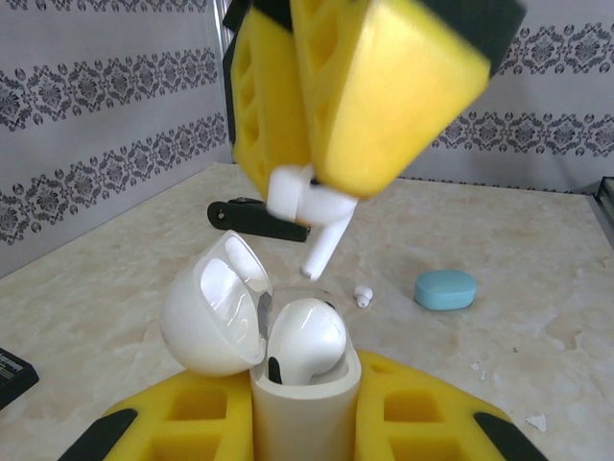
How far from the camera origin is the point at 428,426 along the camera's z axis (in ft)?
0.193

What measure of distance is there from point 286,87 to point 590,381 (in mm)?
334

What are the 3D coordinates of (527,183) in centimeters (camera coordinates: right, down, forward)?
(42.0, -9.2, 69.4)

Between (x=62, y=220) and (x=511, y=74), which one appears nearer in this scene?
(x=62, y=220)

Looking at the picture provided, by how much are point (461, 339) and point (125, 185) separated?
0.567 m

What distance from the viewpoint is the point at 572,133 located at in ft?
2.069

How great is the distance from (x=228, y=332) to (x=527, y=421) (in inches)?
11.47

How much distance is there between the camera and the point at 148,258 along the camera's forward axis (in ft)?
1.646

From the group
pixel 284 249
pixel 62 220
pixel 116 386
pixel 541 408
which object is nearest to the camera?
pixel 541 408

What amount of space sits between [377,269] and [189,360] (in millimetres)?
398

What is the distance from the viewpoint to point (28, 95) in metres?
0.485

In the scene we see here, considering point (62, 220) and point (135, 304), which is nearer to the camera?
point (135, 304)

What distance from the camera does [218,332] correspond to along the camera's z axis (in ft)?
0.203

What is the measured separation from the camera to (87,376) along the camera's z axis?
330 mm

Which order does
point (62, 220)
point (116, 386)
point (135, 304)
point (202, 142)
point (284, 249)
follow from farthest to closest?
1. point (202, 142)
2. point (62, 220)
3. point (284, 249)
4. point (135, 304)
5. point (116, 386)

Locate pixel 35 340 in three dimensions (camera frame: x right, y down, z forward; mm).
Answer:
(-266, 107, 374)

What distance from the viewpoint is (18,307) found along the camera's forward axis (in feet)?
1.389

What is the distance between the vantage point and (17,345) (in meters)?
0.370

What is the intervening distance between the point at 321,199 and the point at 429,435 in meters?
0.053

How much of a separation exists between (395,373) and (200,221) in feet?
1.805

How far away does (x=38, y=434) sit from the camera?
0.928ft

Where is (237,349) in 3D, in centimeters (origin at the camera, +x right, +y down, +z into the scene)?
(-1.1, 1.9, 6.3)
